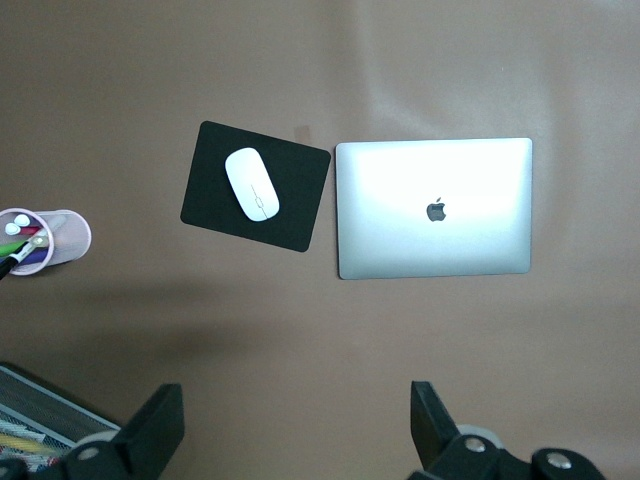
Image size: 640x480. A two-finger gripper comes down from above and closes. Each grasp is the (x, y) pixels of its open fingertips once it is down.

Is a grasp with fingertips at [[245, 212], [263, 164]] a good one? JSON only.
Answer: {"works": false, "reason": "finger_hits_object"}

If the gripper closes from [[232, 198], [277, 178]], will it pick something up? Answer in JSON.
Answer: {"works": true}

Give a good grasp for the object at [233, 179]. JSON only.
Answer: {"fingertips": [[230, 195], [276, 176]]}

